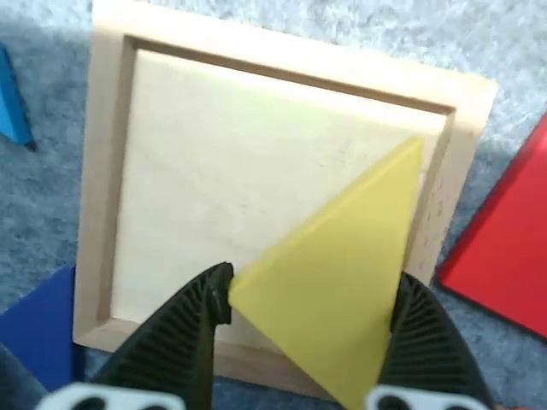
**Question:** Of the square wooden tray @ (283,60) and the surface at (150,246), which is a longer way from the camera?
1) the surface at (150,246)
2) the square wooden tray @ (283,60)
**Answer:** 1) the surface at (150,246)

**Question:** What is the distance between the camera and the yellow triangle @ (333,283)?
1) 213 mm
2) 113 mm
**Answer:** 2) 113 mm

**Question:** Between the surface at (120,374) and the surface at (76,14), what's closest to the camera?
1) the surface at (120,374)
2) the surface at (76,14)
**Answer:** 1) the surface at (120,374)

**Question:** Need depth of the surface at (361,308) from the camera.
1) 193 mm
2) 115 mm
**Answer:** 2) 115 mm

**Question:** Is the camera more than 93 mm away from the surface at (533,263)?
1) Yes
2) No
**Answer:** 1) Yes

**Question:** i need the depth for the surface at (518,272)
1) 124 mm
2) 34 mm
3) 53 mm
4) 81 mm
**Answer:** 1) 124 mm

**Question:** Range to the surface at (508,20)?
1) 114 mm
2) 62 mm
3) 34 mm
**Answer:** 1) 114 mm

